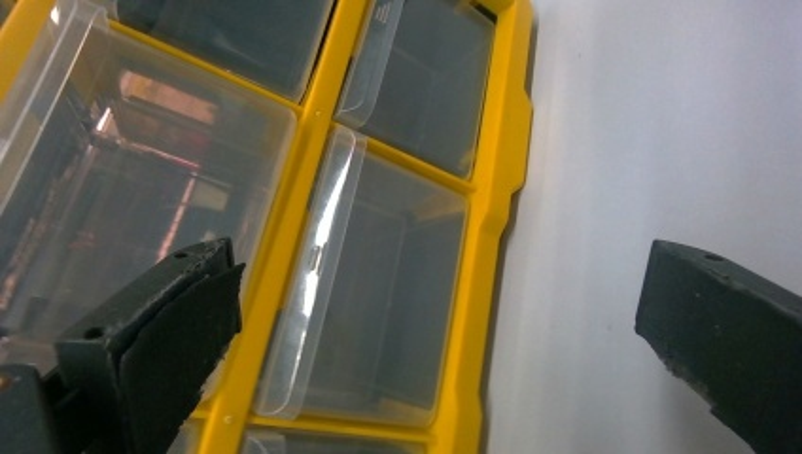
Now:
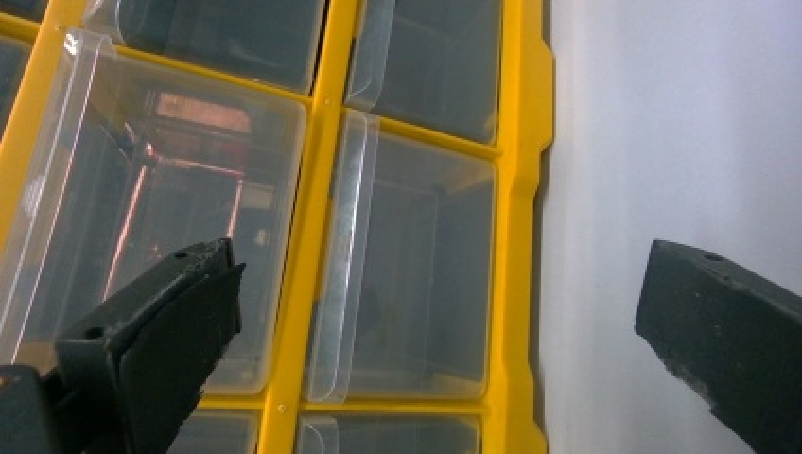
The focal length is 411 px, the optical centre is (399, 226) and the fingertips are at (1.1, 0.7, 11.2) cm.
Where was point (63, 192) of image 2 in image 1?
[27, 161]
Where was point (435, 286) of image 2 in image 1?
[397, 310]
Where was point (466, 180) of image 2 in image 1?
[437, 210]
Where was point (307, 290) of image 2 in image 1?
[272, 298]
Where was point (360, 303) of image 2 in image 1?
[325, 317]
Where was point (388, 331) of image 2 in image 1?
[337, 351]
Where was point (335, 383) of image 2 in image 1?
[289, 398]
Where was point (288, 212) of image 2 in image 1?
[262, 219]
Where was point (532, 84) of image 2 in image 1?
[511, 129]
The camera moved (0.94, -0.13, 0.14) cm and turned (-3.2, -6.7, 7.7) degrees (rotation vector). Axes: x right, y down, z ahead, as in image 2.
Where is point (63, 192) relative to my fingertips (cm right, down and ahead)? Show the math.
In image 1: (27, 161)
Lens distortion: small
Corrected for the turn = (27, 161) rotated by (3.2, 6.7, -7.7) degrees = (98, 188)
Disparity in x = 98 - 63 = 35 px
Pixels from centre = 98 - 399 = -301 px
Depth = (focal length * move right - pixels from centre * move ahead) / disparity = (411 * 0.94 - (-301) * 0.14) / 35 = (386.34 - (-42.14)) / 35 = 428.48 / 35 = 12.2 cm
Right of the camera = (x - centre x) * depth / focal length = (63 - 399) * 12.2 / 411 = -10.0 cm
Down from the camera = (y - centre y) * depth / focal length = (192 - 226) * 12.2 / 411 = -1.0 cm
From the fingertips = (right, down, depth) - fingertips = (-10.0, -1.0, 12.2) - (1.1, 0.7, 11.2) = (-11.1, -1.7, 1.0) cm
Would the fingertips close on that exact spot? no
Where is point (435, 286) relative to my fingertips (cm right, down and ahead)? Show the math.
In image 1: (397, 310)
Lens distortion: small
Corrected for the turn = (397, 310) rotated by (3.2, 6.7, -7.7) degrees = (455, 283)
Disparity in x = 455 - 435 = 20 px
Pixels from centre = 455 - 399 = 56 px
Depth = (focal length * move right - pixels from centre * move ahead) / disparity = (411 * 0.94 - 56 * 0.14) / 20 = (386.34 - 7.84) / 20 = 378.5 / 20 = 18.9 cm
Right of the camera = (x - centre x) * depth / focal length = (435 - 399) * 18.9 / 411 = 1.7 cm
Down from the camera = (y - centre y) * depth / focal length = (286 - 226) * 18.9 / 411 = 2.8 cm
From the fingertips = (right, down, depth) - fingertips = (1.7, 2.8, 18.9) - (1.1, 0.7, 11.2) = (0.6, 2.1, 7.7) cm
Would the fingertips close on that exact spot? no
